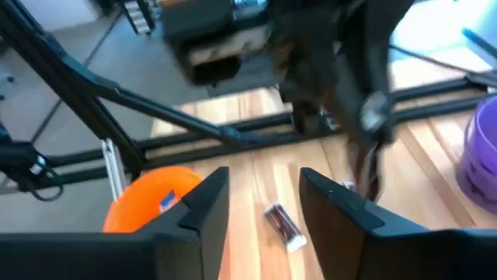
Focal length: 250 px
(1) By how much should the gripper move forward to bring its tips level with the purple basket seen at column 477, row 170 (centimeters)?
Solution: 19.6
(2) Quick one: is the purple basket seen at column 477, row 170 leftward of the tool tip?
Solution: No
